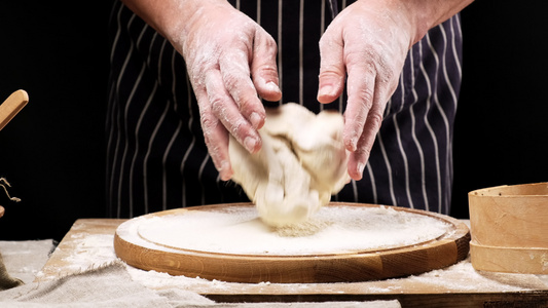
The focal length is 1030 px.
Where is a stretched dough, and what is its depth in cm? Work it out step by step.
Position in the image: (292, 164)
Opposite edges: (258, 213), (331, 111)
Span in the image = sqrt((331 - 258)^2 + (213 - 111)^2) = 125 px
True span: about 12.0 cm
Distance from the camera = focal length * true span / span in the image = 1030 * 12.0 / 125 = 98.9 cm
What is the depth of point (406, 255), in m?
0.893
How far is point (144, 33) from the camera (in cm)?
125.2
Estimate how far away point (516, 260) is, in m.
0.877
